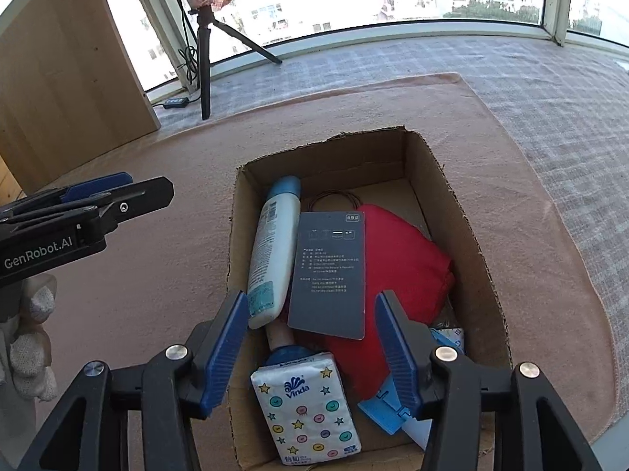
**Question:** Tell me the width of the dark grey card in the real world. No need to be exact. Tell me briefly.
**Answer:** Width-wise, the dark grey card comes in at 0.05 meters.

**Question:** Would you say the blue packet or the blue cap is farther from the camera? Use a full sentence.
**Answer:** Between the blue packet and the blue cap, the more distant from the lens is the blue cap.

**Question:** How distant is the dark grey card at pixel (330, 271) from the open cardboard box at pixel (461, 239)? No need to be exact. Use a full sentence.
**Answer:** Measured in 3D, the distance from the open cardboard box to the dark grey card is 0.10 meters.

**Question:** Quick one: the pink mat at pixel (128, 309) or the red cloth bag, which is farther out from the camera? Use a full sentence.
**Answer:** Of the pair the red cloth bag and the pink mat, the one farther out is the pink mat.

